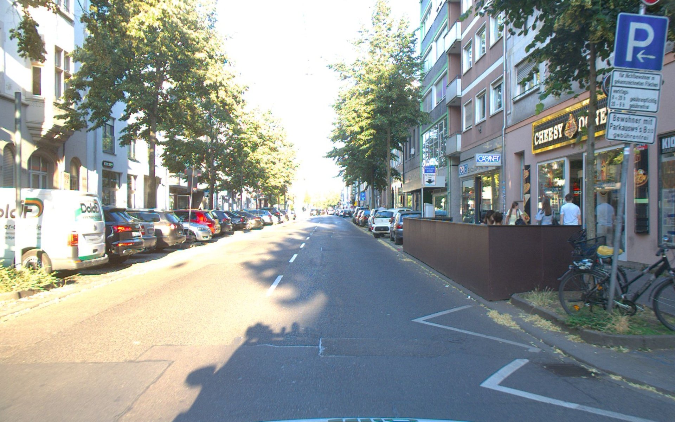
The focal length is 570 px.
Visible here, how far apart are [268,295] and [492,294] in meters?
3.85

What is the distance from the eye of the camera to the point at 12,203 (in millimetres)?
12089

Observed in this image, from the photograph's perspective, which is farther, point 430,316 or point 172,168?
point 172,168

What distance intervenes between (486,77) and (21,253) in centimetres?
2044

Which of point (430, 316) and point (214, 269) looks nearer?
point (430, 316)

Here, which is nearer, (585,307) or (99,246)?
(585,307)

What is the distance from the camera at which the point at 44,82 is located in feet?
76.8

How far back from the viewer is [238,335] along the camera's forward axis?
22.5ft

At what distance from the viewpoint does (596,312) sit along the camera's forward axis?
6948 millimetres

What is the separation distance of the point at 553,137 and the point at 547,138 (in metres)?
0.34

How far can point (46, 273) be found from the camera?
11.0 m

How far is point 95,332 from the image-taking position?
280 inches

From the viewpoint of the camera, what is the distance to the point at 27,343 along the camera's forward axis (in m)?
6.68

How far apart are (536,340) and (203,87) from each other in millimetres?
18934

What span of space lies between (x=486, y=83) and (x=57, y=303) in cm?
2079

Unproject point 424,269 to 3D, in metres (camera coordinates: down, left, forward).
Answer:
(1.53, -2.11, 14.72)

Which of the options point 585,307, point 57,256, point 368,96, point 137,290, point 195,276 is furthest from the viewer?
point 368,96

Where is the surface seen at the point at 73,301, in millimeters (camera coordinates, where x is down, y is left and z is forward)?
(1539, 4645, 9782)

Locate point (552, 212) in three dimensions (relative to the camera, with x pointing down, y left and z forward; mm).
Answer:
(137, -5813, 15748)

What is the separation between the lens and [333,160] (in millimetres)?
47398

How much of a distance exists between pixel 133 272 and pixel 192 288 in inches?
155

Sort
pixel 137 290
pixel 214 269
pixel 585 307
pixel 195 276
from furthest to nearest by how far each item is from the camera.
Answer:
1. pixel 214 269
2. pixel 195 276
3. pixel 137 290
4. pixel 585 307

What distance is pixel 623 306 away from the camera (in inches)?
277
